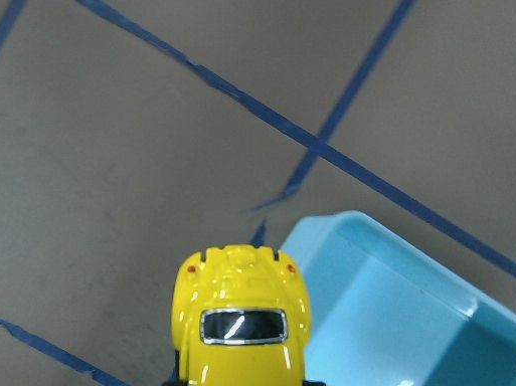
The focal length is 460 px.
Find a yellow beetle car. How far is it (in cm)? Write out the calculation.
Position in the image: (240, 301)
Edge pixels: (179, 363), (304, 363)
Size in pixels = 304 − 179 = 125 px
Real size ≈ 4.0 cm
Distance = focal length × real size / size in pixels = 460 × 4.0 / 125 = 14.7 cm
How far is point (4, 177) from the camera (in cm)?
34.4
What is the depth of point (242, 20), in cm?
33.1
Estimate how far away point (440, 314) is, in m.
0.364
